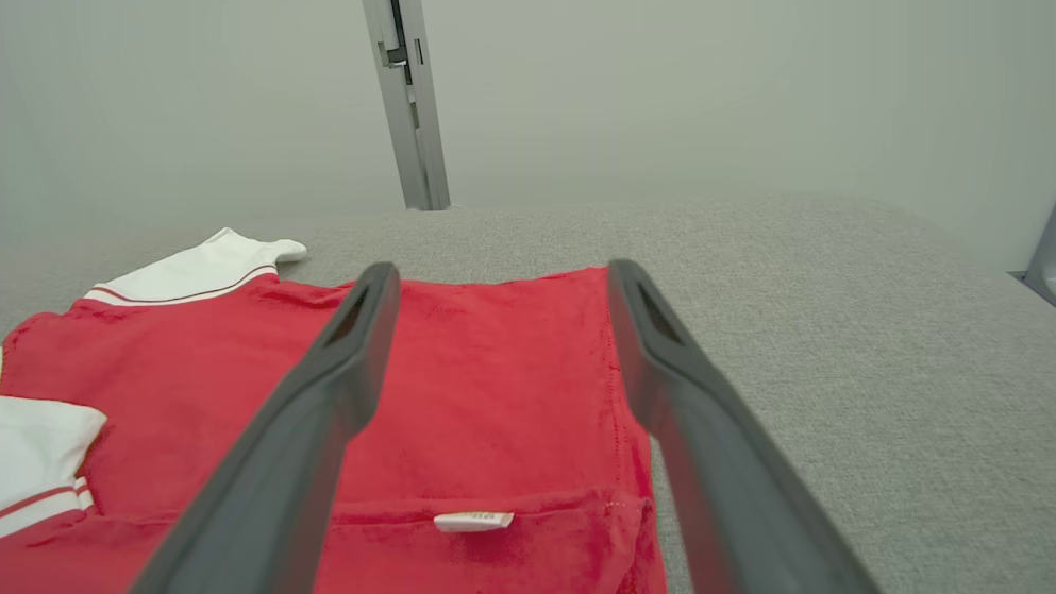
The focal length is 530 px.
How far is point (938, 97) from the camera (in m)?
0.704
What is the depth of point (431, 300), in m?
0.362
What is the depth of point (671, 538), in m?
0.216
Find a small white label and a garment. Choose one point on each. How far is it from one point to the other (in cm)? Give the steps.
Small white label: at (463, 521), depth: about 20.3 cm
Garment: at (505, 434), depth: about 27.0 cm
Difference across the image: about 2.1 cm
Depth difference = 27.0 - 20.3 = 6.7 cm
Distance = sqrt(difference across the image^2 + depth difference^2) = sqrt(2.1^2 + 6.7^2) = 7.0 cm
